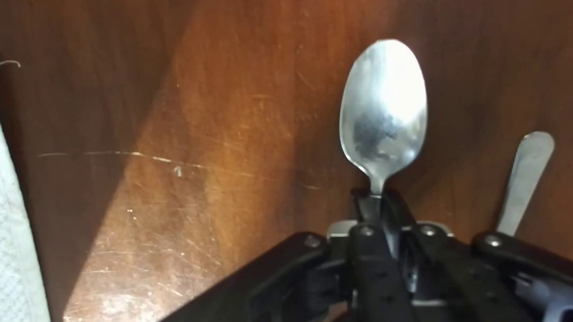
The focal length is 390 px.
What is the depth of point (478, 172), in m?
0.17
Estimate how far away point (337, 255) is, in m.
0.12
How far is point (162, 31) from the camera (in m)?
0.16
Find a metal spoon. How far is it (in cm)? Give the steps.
Pixel: (382, 124)
Edge pixels: (376, 197), (391, 39)
Apparent size = √((391 − 376)² + (197 − 39)²) = 159 px
True size ≈ 6.3 cm
Distance from the camera = focal length × true size / apparent size = 390 × 6.3 / 159 = 15.5 cm
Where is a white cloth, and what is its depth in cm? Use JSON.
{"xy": [6, 316], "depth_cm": 20.3}
